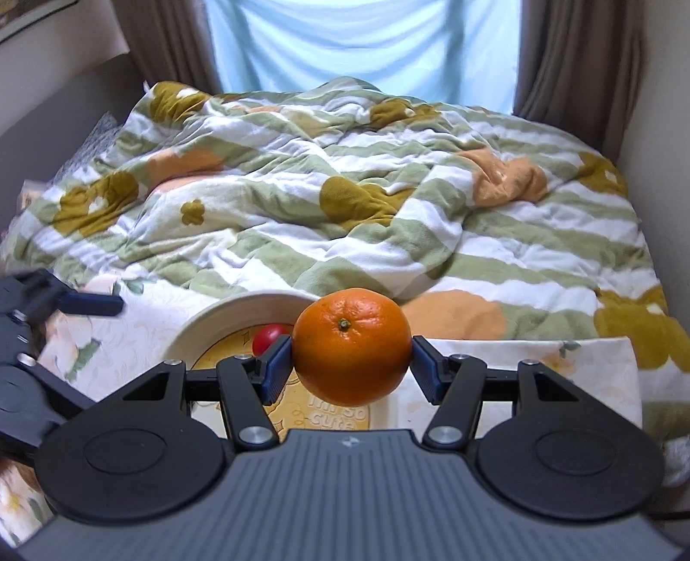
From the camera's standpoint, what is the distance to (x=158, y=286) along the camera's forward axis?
0.34m

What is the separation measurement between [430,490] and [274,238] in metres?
0.61

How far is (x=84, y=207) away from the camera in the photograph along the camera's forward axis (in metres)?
0.72

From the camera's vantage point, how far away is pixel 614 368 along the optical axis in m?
0.21

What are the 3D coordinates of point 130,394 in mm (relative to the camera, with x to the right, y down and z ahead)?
(-58, 31, 69)

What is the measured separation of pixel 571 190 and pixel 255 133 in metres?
0.81

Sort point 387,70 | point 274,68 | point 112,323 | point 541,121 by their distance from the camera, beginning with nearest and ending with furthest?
point 112,323 < point 541,121 < point 387,70 < point 274,68

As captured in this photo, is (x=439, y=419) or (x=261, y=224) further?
(x=261, y=224)

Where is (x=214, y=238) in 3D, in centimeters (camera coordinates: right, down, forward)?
(-27.3, -8.6, 63.2)

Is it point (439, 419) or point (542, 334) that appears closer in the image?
point (439, 419)

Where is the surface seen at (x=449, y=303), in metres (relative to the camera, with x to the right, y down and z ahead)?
(0.151, 0.035, 0.450)

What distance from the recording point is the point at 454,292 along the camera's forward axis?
474 mm

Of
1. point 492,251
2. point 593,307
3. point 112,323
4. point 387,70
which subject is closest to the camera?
point 112,323

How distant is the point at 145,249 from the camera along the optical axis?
632mm

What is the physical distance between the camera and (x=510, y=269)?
51.8 centimetres

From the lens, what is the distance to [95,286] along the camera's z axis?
0.34 metres

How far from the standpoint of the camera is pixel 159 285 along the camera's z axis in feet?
1.14

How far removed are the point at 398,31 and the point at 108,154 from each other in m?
1.16

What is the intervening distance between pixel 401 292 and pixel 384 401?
29.4cm

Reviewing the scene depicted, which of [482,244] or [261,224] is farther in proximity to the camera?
[261,224]

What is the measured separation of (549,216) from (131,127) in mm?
1245

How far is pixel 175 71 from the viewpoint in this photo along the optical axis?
3.486ft

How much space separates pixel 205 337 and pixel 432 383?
0.22 m
